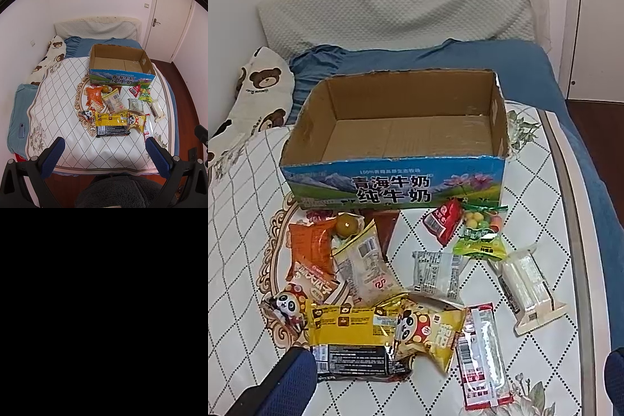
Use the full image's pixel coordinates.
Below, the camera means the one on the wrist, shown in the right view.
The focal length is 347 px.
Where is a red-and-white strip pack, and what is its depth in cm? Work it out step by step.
Position in the image: (483, 355)
Endpoints: (458, 362), (501, 353)
Apparent size = √((501 − 458)² + (362 − 353)²) = 44 px
Real size ≈ 5.4 cm
Distance = focal length × real size / apparent size = 347 × 5.4 / 44 = 42.6 cm
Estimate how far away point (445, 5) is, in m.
1.482
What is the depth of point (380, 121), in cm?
67.7
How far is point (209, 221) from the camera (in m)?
0.568
